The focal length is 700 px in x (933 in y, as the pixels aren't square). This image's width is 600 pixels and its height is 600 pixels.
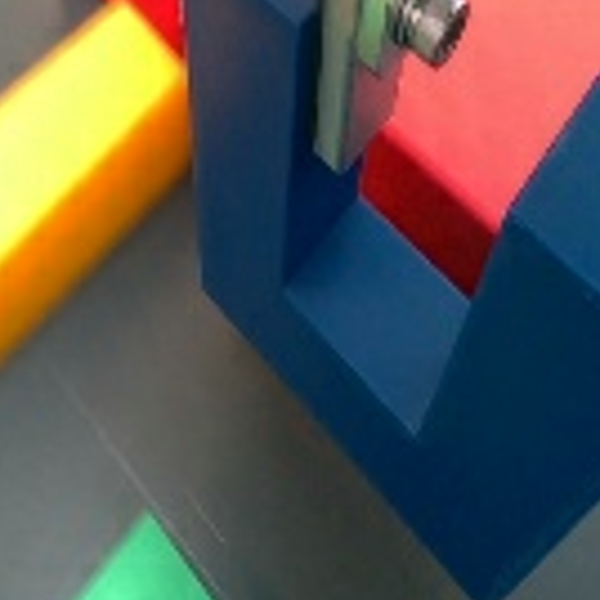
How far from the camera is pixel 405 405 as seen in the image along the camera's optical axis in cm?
17.3

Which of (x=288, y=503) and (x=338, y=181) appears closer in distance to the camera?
(x=338, y=181)

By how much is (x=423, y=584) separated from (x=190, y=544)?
69 mm

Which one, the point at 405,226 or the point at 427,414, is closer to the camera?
the point at 427,414

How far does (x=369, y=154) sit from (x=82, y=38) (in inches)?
4.05

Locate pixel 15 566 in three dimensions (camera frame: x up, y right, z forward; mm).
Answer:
(-58, -83, 205)

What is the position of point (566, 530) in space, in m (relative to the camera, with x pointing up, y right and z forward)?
(-0.033, 0.052, 0.145)

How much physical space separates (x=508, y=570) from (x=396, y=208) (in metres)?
0.087

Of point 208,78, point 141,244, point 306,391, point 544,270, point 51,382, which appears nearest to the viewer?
point 544,270

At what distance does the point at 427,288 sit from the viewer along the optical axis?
0.611 feet

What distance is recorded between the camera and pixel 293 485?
8.69 inches

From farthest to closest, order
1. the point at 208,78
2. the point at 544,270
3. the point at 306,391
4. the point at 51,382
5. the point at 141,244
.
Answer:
the point at 141,244
the point at 51,382
the point at 306,391
the point at 208,78
the point at 544,270

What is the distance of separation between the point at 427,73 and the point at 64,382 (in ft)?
0.450

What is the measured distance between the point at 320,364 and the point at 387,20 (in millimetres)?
88

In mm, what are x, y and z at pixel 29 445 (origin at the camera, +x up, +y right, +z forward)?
(-34, -85, 218)

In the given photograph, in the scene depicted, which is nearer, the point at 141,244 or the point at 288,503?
the point at 288,503

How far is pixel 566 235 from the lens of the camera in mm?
109

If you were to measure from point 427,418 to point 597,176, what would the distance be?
6.2 cm

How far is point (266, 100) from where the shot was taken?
14.0 centimetres

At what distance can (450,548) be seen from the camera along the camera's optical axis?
0.613ft

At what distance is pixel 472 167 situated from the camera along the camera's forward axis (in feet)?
0.662

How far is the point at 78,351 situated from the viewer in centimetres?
23.0

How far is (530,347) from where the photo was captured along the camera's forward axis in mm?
122
